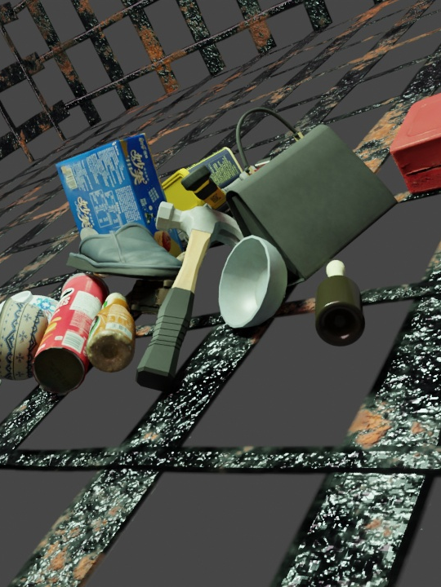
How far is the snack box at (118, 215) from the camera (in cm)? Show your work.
Edge pixels: (126, 137), (162, 279)
Actual size across the view: about 23.7 cm
Apparent size = sqrt((162 - 126)^2 + (279 - 137)^2) = 146 px
Focal length: about 750 px
Distance from the camera = focal length * actual size / apparent size = 750 * 23.7 / 146 = 121.7 cm
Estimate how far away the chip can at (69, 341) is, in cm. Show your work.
Edge pixels: (97, 276), (49, 392)
Actual size across the view: about 17.2 cm
Apparent size = sqrt((97 - 49)^2 + (392 - 276)^2) = 126 px
Distance from the camera = focal length * actual size / apparent size = 750 * 17.2 / 126 = 102.4 cm
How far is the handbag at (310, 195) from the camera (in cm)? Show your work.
Edge pixels: (246, 236), (350, 147)
Actual size across the view: about 16.5 cm
Apparent size = sqrt((350 - 246)^2 + (236 - 147)^2) = 137 px
Distance from the camera = focal length * actual size / apparent size = 750 * 16.5 / 137 = 90.3 cm
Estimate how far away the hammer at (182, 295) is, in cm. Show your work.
Edge pixels: (192, 208), (168, 387)
Actual size across the view: about 22.4 cm
Apparent size = sqrt((192 - 168)^2 + (387 - 208)^2) = 181 px
Distance from the camera = focal length * actual size / apparent size = 750 * 22.4 / 181 = 92.8 cm
